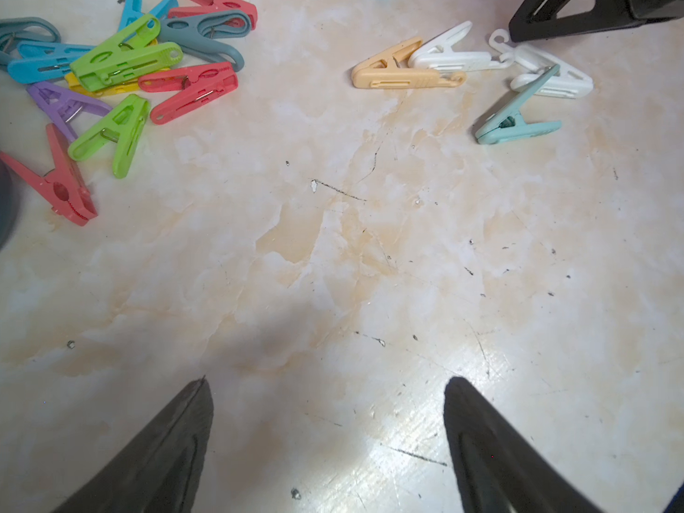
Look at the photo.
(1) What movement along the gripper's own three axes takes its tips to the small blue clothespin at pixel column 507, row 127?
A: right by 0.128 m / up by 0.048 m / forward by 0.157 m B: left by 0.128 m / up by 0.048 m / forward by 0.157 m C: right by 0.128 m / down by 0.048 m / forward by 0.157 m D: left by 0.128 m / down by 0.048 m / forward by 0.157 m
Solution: A: right by 0.128 m / up by 0.048 m / forward by 0.157 m
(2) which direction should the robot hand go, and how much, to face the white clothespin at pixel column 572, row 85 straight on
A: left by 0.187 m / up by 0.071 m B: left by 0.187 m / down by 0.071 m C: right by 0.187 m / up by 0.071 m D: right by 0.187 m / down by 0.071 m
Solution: C: right by 0.187 m / up by 0.071 m
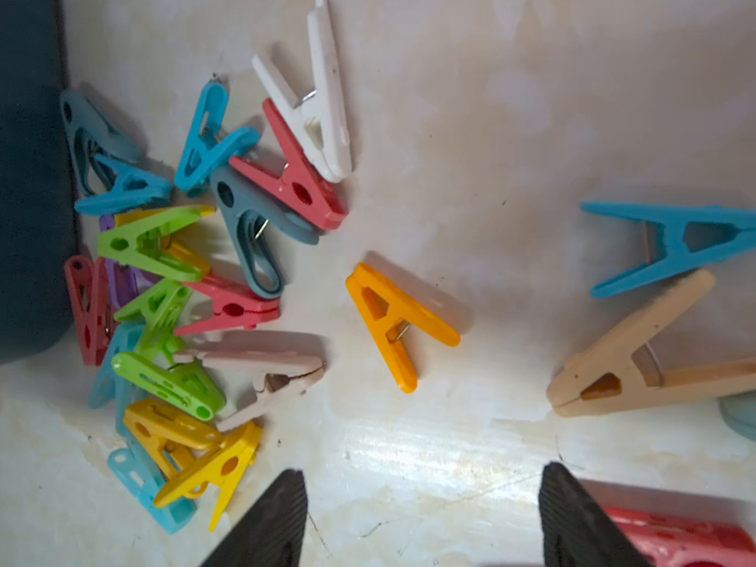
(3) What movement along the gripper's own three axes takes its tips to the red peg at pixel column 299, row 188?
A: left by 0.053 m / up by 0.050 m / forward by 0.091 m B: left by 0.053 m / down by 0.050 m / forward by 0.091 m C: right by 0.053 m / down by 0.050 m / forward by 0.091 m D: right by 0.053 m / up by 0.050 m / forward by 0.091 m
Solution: A: left by 0.053 m / up by 0.050 m / forward by 0.091 m
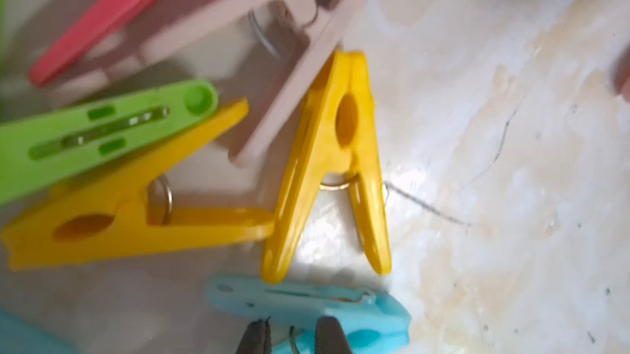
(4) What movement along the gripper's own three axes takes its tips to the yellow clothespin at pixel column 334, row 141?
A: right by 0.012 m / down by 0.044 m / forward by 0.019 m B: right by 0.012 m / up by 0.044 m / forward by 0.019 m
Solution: B: right by 0.012 m / up by 0.044 m / forward by 0.019 m
